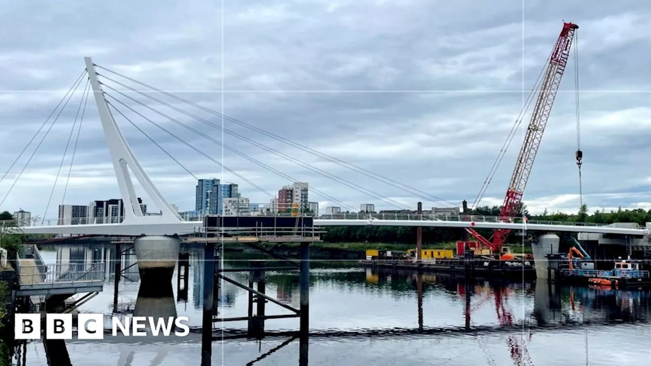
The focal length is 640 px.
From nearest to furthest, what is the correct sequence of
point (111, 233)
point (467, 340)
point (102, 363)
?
point (102, 363) < point (467, 340) < point (111, 233)

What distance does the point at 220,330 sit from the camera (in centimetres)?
3972

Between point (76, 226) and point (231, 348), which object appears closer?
point (231, 348)

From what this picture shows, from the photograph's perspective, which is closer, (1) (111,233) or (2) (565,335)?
(2) (565,335)

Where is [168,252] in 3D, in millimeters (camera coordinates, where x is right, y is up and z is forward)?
(-13060, -5779, 53125)

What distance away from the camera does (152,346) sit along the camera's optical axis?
3519 cm

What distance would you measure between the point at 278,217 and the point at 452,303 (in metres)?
28.3

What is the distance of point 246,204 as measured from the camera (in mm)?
37656

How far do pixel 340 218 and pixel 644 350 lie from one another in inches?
1357

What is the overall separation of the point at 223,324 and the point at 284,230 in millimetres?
11285

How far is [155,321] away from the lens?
144 feet

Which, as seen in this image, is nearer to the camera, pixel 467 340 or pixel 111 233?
pixel 467 340

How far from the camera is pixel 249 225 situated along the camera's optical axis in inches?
1335

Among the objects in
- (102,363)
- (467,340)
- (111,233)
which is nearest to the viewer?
(102,363)

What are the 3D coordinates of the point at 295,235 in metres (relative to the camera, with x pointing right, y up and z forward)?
(-1.58, -2.80, 34.00)

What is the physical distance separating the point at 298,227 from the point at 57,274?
1357 centimetres

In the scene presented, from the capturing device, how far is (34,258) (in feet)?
122

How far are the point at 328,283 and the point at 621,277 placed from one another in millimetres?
32242

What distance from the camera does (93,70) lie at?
5338 cm

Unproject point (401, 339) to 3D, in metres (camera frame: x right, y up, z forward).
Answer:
(4.56, -9.42, 38.31)

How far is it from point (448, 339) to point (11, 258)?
25.8m

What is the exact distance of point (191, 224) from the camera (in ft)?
172

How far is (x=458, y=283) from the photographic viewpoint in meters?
76.8
